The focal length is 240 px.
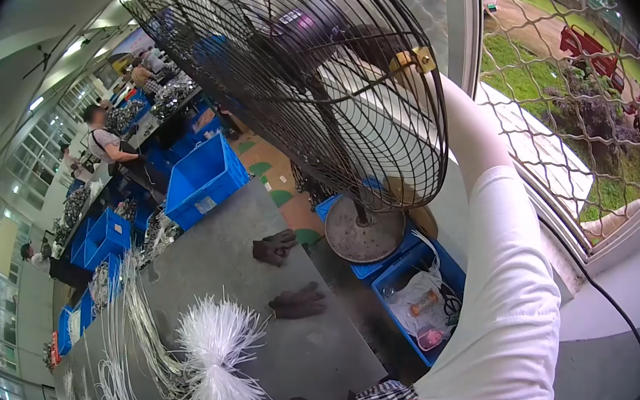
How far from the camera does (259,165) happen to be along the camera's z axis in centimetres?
220.6

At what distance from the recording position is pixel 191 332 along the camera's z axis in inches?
24.81

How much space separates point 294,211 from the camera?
1.851 m

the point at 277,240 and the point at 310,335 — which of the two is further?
the point at 277,240

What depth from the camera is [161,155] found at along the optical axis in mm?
2361

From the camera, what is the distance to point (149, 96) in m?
2.717

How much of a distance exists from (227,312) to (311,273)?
336 millimetres

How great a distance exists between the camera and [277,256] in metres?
0.828

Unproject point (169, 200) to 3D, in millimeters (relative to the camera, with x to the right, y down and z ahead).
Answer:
(-772, -9, 1071)

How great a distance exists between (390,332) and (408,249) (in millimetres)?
478

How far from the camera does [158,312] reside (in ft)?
2.757

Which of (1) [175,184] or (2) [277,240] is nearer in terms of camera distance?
(2) [277,240]

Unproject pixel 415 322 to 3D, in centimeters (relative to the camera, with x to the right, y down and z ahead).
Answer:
(53.9, 67.6, 115.0)

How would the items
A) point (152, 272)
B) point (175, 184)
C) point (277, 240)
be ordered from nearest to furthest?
point (277, 240)
point (152, 272)
point (175, 184)

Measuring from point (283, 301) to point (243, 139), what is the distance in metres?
2.212

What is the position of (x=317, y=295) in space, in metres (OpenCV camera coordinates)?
(-0.007, 0.308, 0.737)

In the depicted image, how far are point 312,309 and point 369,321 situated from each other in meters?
0.701

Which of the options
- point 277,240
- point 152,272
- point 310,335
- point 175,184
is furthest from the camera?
point 175,184

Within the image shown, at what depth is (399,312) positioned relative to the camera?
1192mm

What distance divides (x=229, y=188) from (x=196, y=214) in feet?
0.743

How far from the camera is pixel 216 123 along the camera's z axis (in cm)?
248.0

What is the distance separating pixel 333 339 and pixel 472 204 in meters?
0.607
